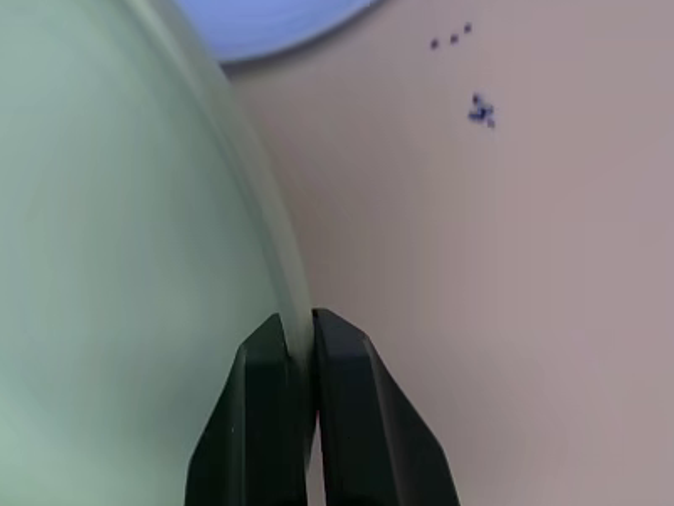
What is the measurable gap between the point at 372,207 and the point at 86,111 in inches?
4.48

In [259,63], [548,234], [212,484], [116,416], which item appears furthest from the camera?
[259,63]

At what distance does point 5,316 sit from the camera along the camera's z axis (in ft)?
0.556

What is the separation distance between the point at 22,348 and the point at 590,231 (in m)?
0.164

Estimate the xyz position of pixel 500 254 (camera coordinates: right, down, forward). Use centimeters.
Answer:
(4.9, 0.1, 21.0)

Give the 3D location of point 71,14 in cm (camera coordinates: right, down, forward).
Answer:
(-5.2, -4.7, 12.7)

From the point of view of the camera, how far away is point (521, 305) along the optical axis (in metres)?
0.208

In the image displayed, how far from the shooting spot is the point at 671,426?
0.191 meters

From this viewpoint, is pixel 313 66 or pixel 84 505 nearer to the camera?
pixel 84 505

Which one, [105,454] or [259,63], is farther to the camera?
[259,63]

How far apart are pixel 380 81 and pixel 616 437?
0.431 feet

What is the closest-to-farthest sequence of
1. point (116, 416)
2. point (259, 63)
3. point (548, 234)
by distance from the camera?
point (116, 416)
point (548, 234)
point (259, 63)

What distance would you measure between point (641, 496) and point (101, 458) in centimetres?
15.2

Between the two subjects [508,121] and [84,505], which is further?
[508,121]

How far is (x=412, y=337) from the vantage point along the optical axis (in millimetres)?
222

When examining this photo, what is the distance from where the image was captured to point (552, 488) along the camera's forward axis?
204mm

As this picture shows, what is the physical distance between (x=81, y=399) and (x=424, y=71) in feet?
0.478

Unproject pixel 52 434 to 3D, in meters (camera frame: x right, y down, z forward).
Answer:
(-0.080, 0.051, 0.175)

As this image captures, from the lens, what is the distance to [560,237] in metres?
0.203

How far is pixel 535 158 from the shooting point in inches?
8.12

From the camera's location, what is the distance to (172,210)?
13.5 centimetres

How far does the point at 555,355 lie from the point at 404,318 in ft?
0.157

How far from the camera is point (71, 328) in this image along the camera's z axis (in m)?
0.162
